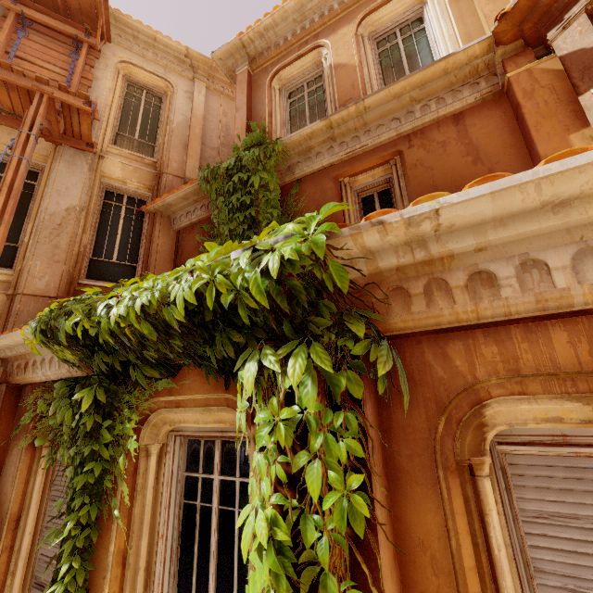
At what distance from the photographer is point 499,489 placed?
5.82 ft

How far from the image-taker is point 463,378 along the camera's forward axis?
180 cm

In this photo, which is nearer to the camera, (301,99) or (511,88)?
(511,88)

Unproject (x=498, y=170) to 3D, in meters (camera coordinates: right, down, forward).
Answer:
(2.92, -1.81, 4.27)

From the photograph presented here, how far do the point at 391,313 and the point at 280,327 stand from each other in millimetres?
748

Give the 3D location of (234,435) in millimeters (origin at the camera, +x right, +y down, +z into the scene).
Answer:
(-591, 1338, 2846)

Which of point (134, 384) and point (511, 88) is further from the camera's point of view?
point (511, 88)

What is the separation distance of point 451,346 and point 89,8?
1120cm

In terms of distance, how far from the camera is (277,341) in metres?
2.08

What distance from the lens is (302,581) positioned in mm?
1526

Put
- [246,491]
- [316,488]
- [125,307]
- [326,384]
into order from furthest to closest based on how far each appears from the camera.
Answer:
[246,491]
[125,307]
[326,384]
[316,488]

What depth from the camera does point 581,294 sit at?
152 cm

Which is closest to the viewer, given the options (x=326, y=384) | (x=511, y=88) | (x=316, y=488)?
(x=316, y=488)

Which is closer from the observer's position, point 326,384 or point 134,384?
point 326,384

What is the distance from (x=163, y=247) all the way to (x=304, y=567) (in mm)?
7271

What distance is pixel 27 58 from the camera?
709 centimetres

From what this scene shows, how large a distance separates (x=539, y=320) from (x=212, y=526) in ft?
10.4

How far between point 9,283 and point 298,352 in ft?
23.0

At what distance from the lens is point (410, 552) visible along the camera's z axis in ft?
5.56

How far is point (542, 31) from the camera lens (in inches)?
156

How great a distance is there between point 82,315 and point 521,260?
3.51m

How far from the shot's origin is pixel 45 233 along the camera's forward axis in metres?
6.26

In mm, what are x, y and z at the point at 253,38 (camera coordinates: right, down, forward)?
(-1086, -6507, 7477)
